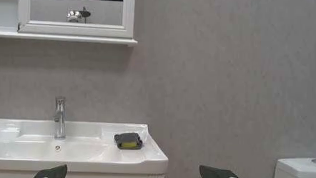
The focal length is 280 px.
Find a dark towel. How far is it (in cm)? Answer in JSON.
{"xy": [128, 140], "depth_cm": 116.6}
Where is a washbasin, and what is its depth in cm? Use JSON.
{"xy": [39, 160], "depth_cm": 85.6}
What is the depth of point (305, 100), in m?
1.399
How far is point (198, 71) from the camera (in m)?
1.346
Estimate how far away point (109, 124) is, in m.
1.332
